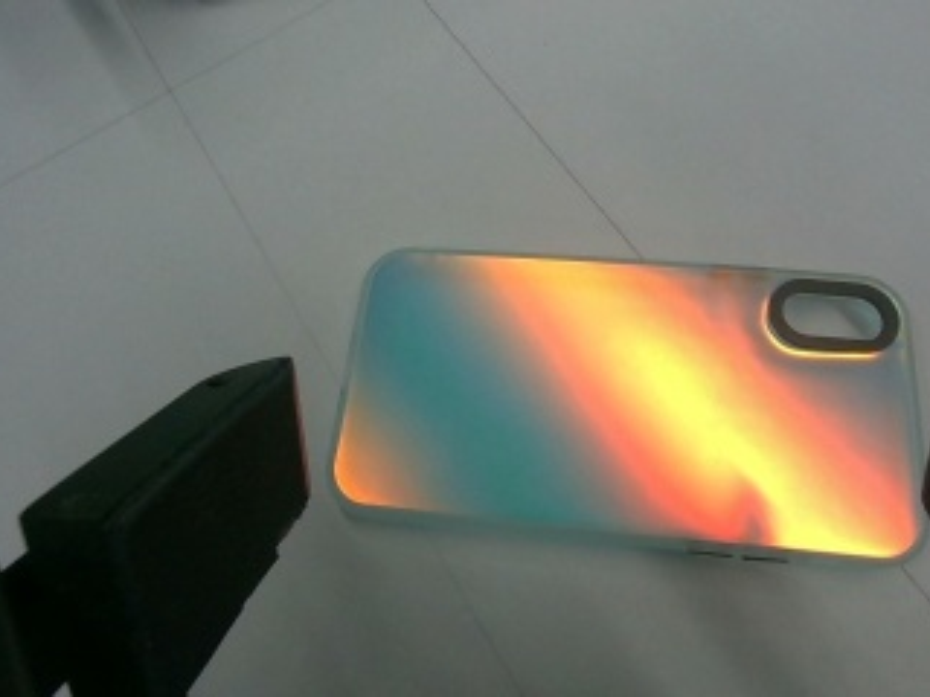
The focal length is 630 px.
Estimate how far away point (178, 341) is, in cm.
18.8
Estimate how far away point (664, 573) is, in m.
0.16
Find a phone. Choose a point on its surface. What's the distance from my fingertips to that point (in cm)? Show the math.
Where the fingertips would meet: pixel (604, 384), depth ≈ 11.2 cm
Phone: pixel (617, 399), depth ≈ 16.1 cm
Forward = object depth − fingertip depth = 16.1 − 11.2 = 4.9 cm
Right of the fingertips ≈ 0.7 cm
Down from the fingertips ≈ 0.7 cm
Total distance = √(forward² + right² + down²) = √(4.9² + 0.7² + 0.7²) = 5.0 cm
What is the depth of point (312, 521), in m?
0.17
